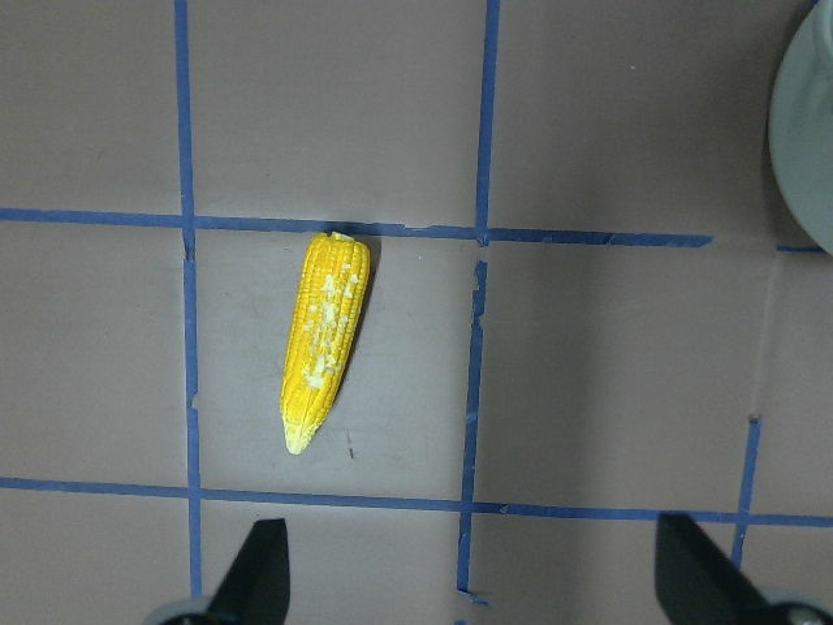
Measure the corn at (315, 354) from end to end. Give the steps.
True size ≈ 18.4 cm
Endpoints: (293, 453), (343, 236)
Size in pixels = √((343 − 293)² + (453 − 236)²) = 223 px
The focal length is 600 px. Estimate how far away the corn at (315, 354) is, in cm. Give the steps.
Distance from the camera = focal length × true size / size in pixels = 600 × 18.4 / 223 = 49.5 cm
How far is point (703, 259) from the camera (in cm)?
48.8
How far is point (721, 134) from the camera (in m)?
0.47
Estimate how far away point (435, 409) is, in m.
0.52
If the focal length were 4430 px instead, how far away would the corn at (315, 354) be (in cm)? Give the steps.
Distance from the camera = focal length × true size / size in pixels = 4430 × 18.4 / 223 = 365.5 cm
